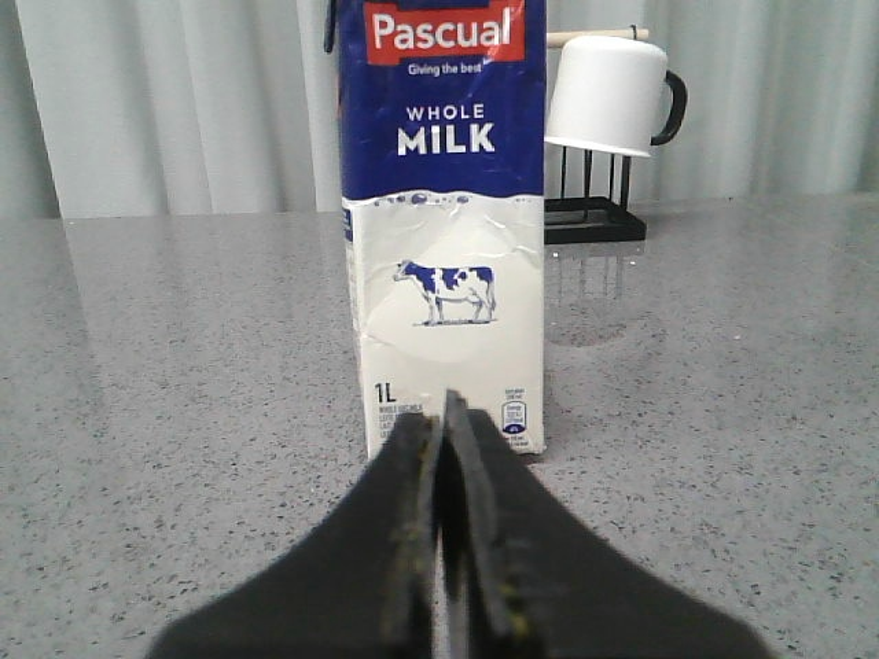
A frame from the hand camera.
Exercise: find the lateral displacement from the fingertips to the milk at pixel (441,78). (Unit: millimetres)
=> right by 3
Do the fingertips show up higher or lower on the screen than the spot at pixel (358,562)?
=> higher
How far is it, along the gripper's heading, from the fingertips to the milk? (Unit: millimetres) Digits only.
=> 154
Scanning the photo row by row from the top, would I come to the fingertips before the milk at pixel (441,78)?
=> no
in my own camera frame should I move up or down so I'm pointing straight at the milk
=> up
